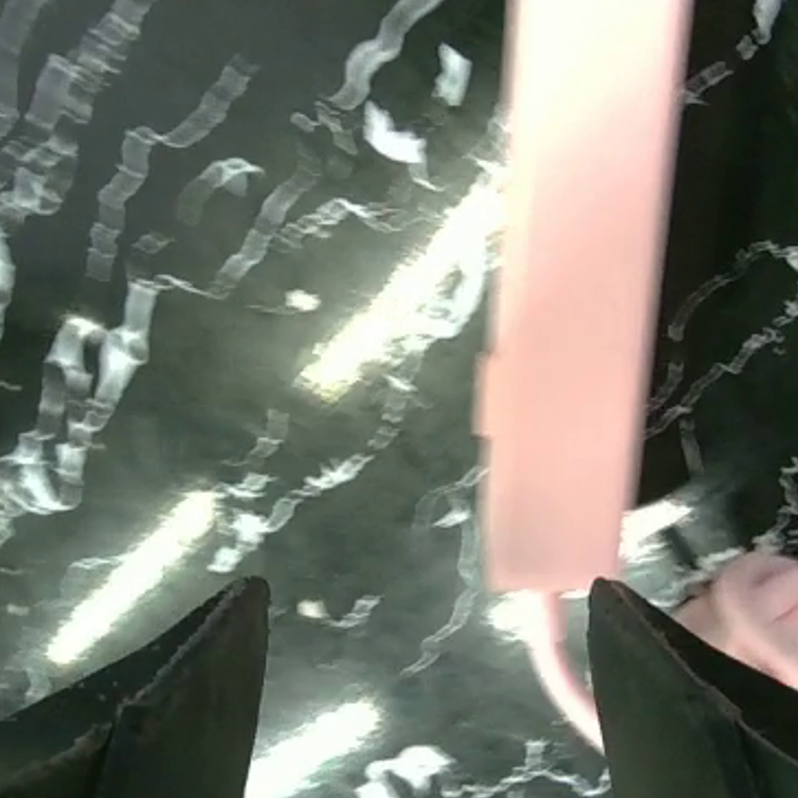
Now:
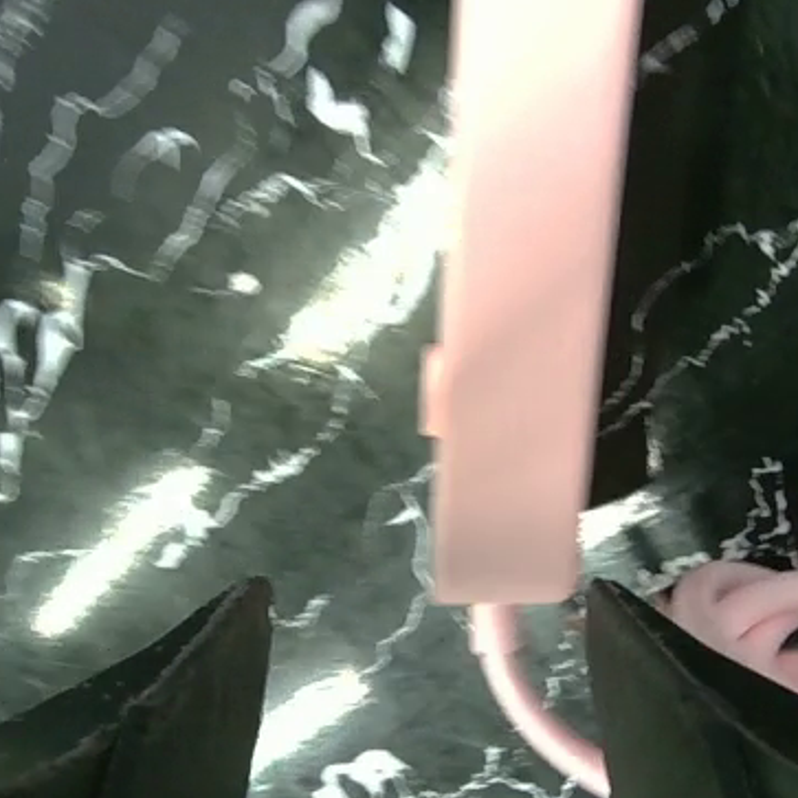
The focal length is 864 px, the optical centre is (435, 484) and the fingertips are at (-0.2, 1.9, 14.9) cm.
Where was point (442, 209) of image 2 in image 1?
[493, 230]
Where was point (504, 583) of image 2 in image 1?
[555, 570]
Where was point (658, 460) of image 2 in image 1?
[696, 460]
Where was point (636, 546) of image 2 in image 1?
[672, 544]
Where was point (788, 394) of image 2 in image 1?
out of view
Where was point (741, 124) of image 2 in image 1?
[771, 150]
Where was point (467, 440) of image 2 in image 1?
[523, 438]
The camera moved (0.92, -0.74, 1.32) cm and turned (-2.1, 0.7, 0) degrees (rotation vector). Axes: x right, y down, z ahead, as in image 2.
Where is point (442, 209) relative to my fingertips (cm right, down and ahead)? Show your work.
In image 1: (493, 230)
Lens distortion: small
Corrected for the turn = (493, 230) rotated by (2.1, -0.7, 0) degrees = (483, 195)
Parallax in x = 483 - 442 = 41 px
Pixels from centre = 483 - 435 = 48 px
Depth = (focal length * move right - pixels from centre * move ahead) / parallax = (864 * 0.92 - 48 * 1.32) / 41 = (794.88 - 63.36) / 41 = 731.52 / 41 = 17.8 cm
Right of the camera = (x - centre x) * depth / focal length = (442 - 435) * 17.8 / 864 = 0.1 cm
Down from the camera = (y - centre y) * depth / focal length = (209 - 484) * 17.8 / 864 = -5.7 cm
From the fingertips = (right, down, depth) - fingertips = (0.1, -5.7, 17.8) - (-0.2, 1.9, 14.9) = (0.3, -7.6, 2.9) cm
Would closing now pinch that exact spot? no
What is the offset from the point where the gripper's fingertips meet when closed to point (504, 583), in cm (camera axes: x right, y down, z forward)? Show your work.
In image 1: (555, 570)
Lens distortion: small
Corrected for the turn = (555, 570) rotated by (2.1, -0.7, 0) degrees = (544, 538)
Parallax in y = 538 - 583 = -45 px
Pixels from centre = 538 - 484 = 54 px
Depth = (focal length * move down - pixels from centre * move ahead) / parallax = (864 * (-0.74) - 54 * 1.32) / (-45) = (-639.36 - 71.28) / (-45) = -710.64 / (-45) = 15.8 cm
Right of the camera = (x - centre x) * depth / focal length = (504 - 435) * 15.8 / 864 = 1.3 cm
Down from the camera = (y - centre y) * depth / focal length = (583 - 484) * 15.8 / 864 = 1.8 cm
From the fingertips = (right, down, depth) - fingertips = (1.3, 1.8, 15.8) - (-0.2, 1.9, 14.9) = (1.5, -0.1, 0.9) cm
Would closing now pinch that exact spot? maybe
